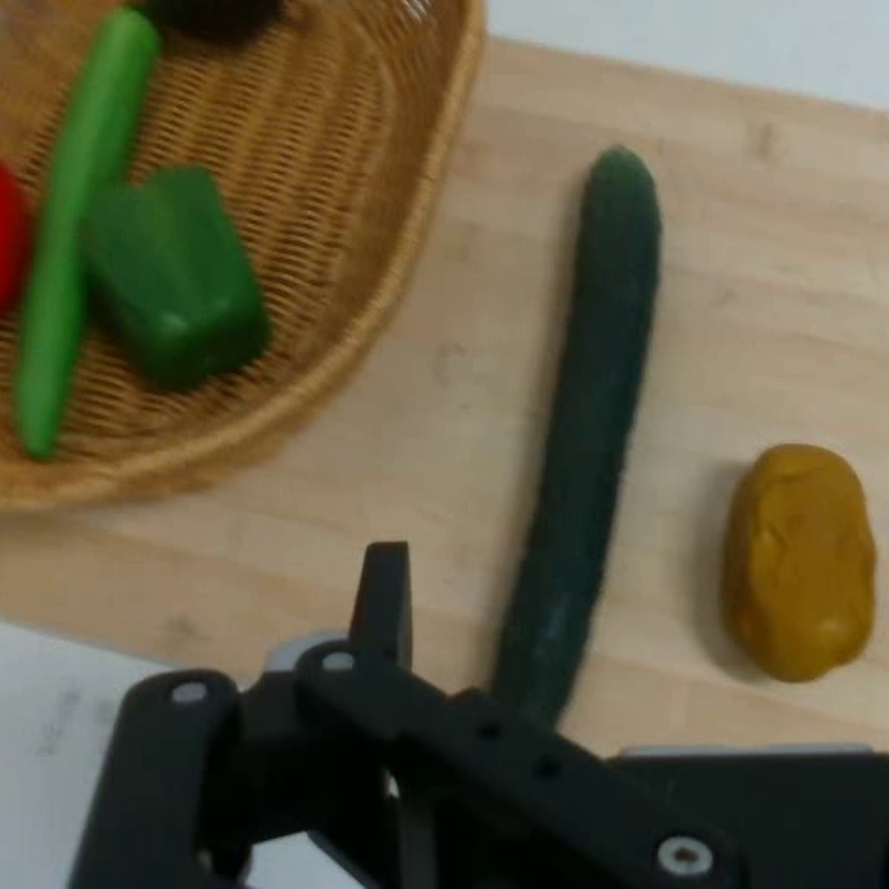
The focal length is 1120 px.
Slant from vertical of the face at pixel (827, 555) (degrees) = 89
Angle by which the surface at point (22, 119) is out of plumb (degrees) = 72
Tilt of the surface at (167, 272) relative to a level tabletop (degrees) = 7
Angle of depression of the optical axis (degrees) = 64
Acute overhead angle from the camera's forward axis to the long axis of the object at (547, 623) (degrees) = 14
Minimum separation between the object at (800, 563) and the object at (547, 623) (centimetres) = 4
